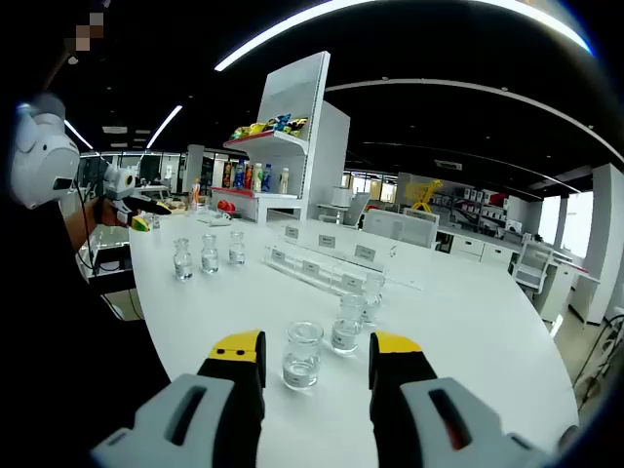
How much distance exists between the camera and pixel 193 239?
683 millimetres

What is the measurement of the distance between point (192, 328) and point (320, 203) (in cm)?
316.4

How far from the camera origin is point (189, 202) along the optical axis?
4.079 ft

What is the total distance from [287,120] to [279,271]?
1.026 metres

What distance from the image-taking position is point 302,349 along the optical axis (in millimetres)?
186

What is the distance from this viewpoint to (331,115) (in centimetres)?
319.0

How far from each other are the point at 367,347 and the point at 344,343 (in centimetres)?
5.3

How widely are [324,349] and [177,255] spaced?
0.372 m

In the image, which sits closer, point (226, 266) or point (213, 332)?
point (213, 332)

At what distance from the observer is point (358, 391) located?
20.1 cm

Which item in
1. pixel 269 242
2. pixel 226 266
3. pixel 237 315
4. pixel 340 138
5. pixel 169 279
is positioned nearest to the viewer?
pixel 237 315

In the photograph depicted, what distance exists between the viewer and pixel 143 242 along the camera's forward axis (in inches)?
21.49

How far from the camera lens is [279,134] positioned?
42.28 inches

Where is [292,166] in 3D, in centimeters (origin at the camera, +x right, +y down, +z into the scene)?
(-18.6, -46.7, 134.3)

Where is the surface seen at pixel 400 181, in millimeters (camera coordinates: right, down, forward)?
(2309, -1519, 5478)

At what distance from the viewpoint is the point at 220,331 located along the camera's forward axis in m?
0.273

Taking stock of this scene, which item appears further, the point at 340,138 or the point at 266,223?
the point at 340,138
